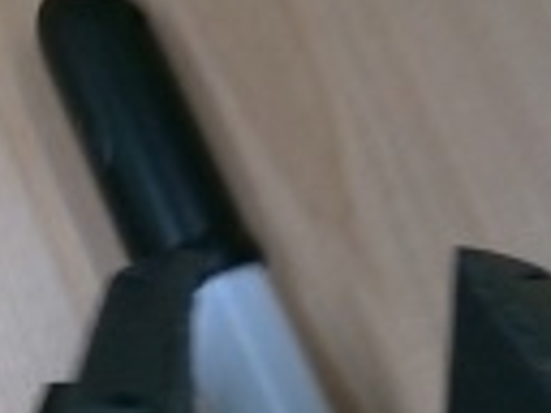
Which lies at the greater depth: the black-capped marker seen at column 238, row 367 or the spot at column 36, row 88?
=> The spot at column 36, row 88.
The spot at column 510, row 281 is how far from the camera in cm? Roughly is fine.
=> 9 cm.
The spot at column 45, row 273 from the black-capped marker seen at column 238, row 367, distance in cm? Roughly is fine.
=> 3 cm.
